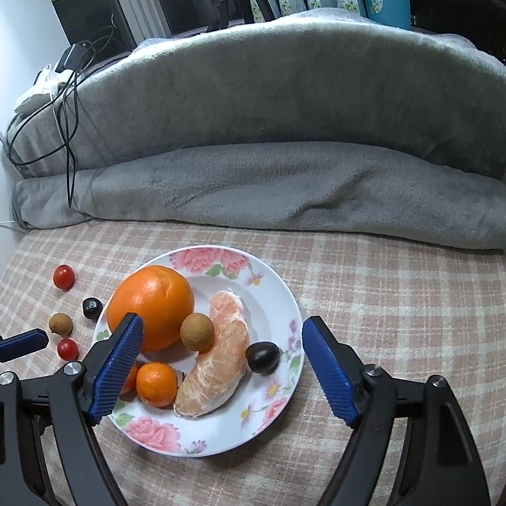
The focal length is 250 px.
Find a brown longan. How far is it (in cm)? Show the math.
Pixel: (197, 331)
Endpoints: (179, 332), (214, 332)
Size in the image = 214 - 179 = 35 px
Actual size ≈ 2.5 cm
Distance = focal length * actual size / size in the image = 250 * 2.5 / 35 = 17.9 cm
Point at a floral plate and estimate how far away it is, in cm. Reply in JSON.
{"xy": [280, 292], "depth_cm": 18.7}
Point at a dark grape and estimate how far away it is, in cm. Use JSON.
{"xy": [263, 358], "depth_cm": 15.5}
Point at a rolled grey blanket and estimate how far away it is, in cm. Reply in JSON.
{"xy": [280, 186], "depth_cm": 24.4}
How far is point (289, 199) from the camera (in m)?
0.24
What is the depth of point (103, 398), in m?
0.07
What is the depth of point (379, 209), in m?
0.20
